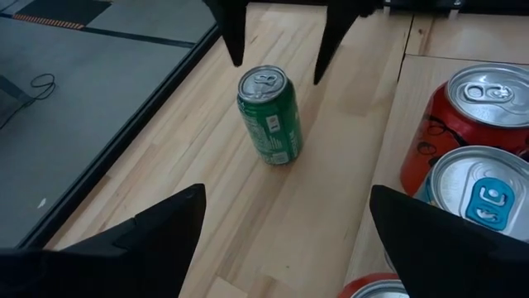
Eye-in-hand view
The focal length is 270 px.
On which side should I place a label so it sits over the red can near column 476, row 112, right or left?
right
Suppose the image is mirrored top-to-bottom; is the blue-topped can near column 474, row 185 then positioned higher in it than the red can near column 476, row 112?
yes
If x runs from the photo's left edge rightward, is the green can near column 267, row 103's x minus the blue-topped can near column 474, row 185's x positive?
no
With one ping from a sonar on the camera, would it pick up the echo off the red can near column 476, row 112 after the one off the green can near column 267, row 103?
no
A rope from the camera is just long enough to reach the blue-topped can near column 474, row 185. Would it reach the green can near column 267, row 103 too?
no
If objects are stored in an array ordered by image column, with index 0 at the left, which gets the last index: the green can near column 267, row 103 or the red can near column 476, row 112?
the red can
